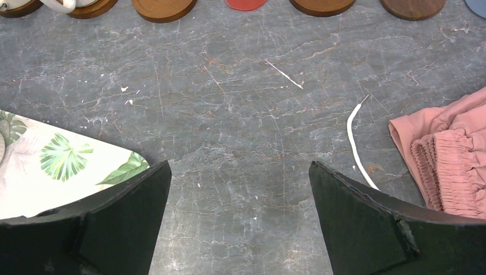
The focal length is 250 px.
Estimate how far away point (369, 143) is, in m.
0.305
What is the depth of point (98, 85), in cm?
36.6
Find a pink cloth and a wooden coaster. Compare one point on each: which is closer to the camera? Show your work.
Pink cloth: pixel (438, 134), depth ≈ 25.4 cm
Wooden coaster: pixel (157, 11), depth ≈ 38.8 cm
Compare the depths: 25.4 < 38.8
Closer to the camera: pink cloth
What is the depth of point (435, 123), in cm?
29.0
